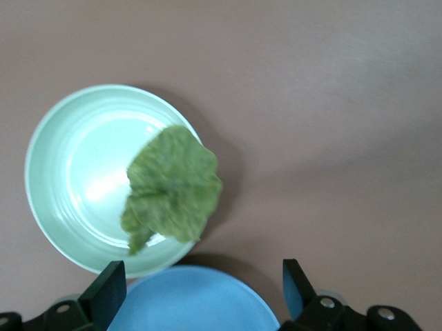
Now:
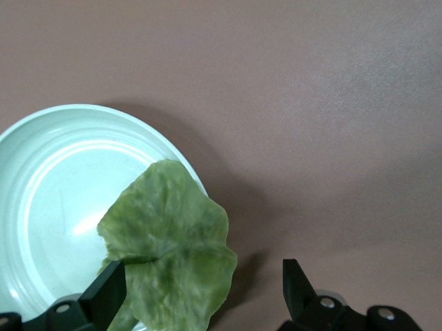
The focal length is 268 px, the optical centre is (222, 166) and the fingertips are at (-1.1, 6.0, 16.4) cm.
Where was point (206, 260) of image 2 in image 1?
[202, 188]
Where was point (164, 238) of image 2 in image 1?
[172, 177]
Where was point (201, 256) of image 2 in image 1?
[198, 186]
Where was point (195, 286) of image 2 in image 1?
[194, 204]
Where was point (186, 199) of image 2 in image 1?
[188, 151]
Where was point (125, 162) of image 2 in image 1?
[143, 127]
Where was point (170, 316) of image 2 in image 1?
[177, 227]
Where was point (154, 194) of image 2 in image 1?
[165, 149]
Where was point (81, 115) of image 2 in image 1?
[113, 93]
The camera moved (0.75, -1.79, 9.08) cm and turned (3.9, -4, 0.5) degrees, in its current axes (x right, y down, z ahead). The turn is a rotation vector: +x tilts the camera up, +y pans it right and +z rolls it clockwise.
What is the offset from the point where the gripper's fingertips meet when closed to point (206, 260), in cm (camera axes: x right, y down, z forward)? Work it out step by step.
Same point in image 1: (202, 188)
Lens distortion: small
Corrected for the turn = (202, 188) rotated by (-3.9, 4, -0.5) degrees = (221, 207)
Disparity in y = 207 - 260 = -53 px
Pixels from centre = 207 - 166 = 41 px
Depth = (focal length * move down - pixels from centre * move ahead) / disparity = (268 * (-1.79) - 41 * 9.08) / (-53) = (-479.72 - 372.28) / (-53) = -852 / (-53) = 16.1 cm
Right of the camera = (x - centre x) * depth / focal length = (206 - 222) * 16.1 / 268 = -1.0 cm
Down from the camera = (y - centre y) * depth / focal length = (260 - 166) * 16.1 / 268 = 5.6 cm
From the fingertips = (right, down, depth) - fingertips = (-1.0, 5.6, 16.1) - (-1.1, 6.0, 16.4) = (0.1, -0.4, -0.3) cm
Between the fingers? yes
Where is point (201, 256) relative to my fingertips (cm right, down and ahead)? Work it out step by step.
Same point in image 1: (198, 186)
Lens distortion: small
Corrected for the turn = (198, 186) rotated by (-3.9, 4, -0.5) degrees = (217, 204)
Disparity in y = 204 - 256 = -52 px
Pixels from centre = 204 - 166 = 38 px
Depth = (focal length * move down - pixels from centre * move ahead) / disparity = (268 * (-1.79) - 38 * 9.08) / (-52) = (-479.72 - 345.04) / (-52) = -824.76 / (-52) = 15.9 cm
Right of the camera = (x - centre x) * depth / focal length = (201 - 222) * 15.9 / 268 = -1.2 cm
Down from the camera = (y - centre y) * depth / focal length = (256 - 166) * 15.9 / 268 = 5.3 cm
From the fingertips = (right, down, depth) - fingertips = (-1.2, 5.3, 15.9) - (-1.1, 6.0, 16.4) = (-0.1, -0.7, -0.5) cm
Between the fingers? yes
